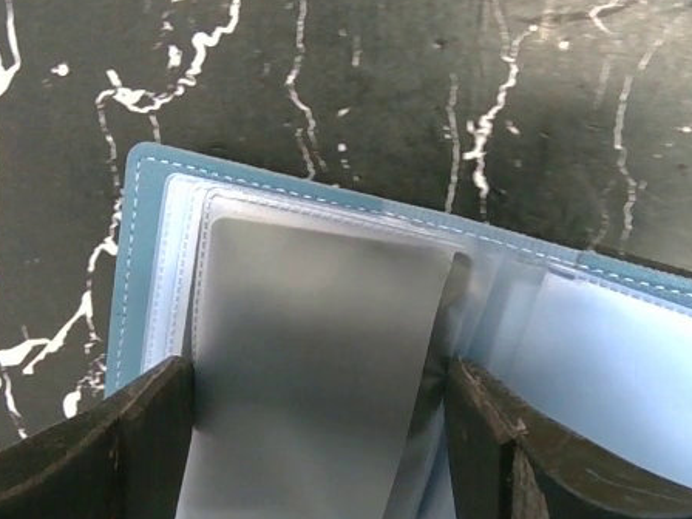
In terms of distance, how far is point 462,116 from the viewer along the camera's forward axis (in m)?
0.142

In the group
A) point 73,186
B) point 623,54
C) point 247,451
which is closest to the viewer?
point 623,54

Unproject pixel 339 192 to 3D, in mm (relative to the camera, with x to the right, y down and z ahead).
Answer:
(-1, -15, 153)

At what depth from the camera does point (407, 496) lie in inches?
6.19

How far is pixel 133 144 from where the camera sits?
167 millimetres

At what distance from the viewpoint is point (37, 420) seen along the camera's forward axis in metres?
0.196

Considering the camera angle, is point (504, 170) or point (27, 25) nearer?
point (504, 170)

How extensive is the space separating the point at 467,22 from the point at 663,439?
0.318 ft

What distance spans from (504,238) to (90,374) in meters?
0.120

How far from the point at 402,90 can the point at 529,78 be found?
1.03 inches

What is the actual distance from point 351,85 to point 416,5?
0.021 m

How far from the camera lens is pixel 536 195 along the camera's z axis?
0.140m

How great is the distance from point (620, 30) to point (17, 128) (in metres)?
0.146

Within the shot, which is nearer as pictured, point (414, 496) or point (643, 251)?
point (643, 251)

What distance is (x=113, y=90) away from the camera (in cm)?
16.6

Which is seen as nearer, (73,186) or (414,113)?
(414,113)

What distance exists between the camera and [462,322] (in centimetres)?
14.7

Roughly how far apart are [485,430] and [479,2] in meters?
0.086

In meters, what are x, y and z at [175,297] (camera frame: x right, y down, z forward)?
(-0.042, 0.010, 0.167)

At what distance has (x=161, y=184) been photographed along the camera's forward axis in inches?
6.51

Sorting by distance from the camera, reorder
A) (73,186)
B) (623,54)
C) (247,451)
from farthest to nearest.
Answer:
(73,186) > (247,451) > (623,54)

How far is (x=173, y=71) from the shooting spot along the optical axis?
0.524ft

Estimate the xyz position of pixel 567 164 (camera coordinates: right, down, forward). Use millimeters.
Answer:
(45, -19, 137)
